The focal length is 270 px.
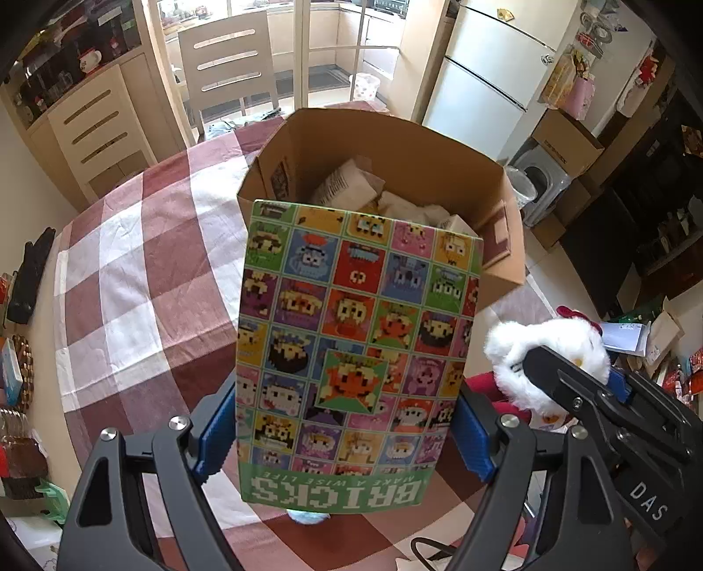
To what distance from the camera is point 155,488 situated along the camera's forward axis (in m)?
0.213

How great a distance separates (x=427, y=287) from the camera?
0.081 meters

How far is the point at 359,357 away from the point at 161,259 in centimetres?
37.8

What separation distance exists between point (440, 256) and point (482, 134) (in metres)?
1.523

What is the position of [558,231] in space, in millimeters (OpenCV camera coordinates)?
(1428, -422, 1355)

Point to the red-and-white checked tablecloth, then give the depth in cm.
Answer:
(145, 272), 32.0 cm

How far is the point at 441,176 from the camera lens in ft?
0.909

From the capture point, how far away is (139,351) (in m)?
0.279

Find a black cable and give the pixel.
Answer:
[414,545]

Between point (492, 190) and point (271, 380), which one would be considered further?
point (492, 190)

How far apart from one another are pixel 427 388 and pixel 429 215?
0.844 feet

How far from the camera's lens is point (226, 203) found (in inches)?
14.65

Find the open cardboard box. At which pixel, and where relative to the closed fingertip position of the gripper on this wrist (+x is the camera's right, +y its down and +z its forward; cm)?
[493, 202], offset (16.0, -13.3, 11.7)

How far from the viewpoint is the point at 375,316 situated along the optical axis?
0.260 ft

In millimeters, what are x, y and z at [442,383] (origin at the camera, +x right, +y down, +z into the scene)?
(33, 30, 83)

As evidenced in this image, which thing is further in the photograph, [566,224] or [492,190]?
[566,224]

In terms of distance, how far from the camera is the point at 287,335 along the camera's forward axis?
3.03 inches

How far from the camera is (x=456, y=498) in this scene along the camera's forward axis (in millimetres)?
248

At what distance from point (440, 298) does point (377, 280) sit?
2.2cm
